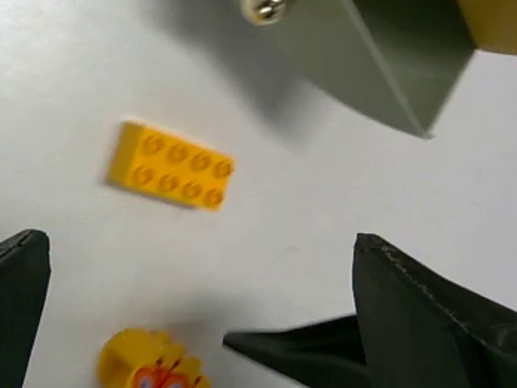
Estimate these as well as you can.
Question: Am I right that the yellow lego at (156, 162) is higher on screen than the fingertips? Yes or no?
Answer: Yes.

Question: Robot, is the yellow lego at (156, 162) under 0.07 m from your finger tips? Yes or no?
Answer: No.

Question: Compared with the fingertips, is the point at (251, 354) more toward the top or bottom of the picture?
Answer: Bottom.

